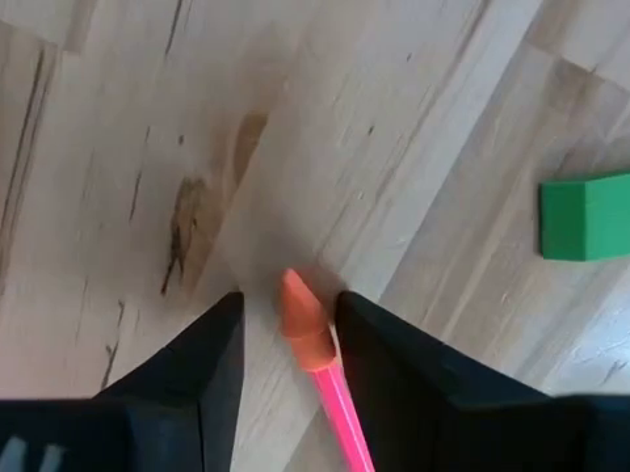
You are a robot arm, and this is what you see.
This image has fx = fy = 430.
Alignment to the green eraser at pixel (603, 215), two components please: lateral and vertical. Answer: right 66 mm / up 27 mm
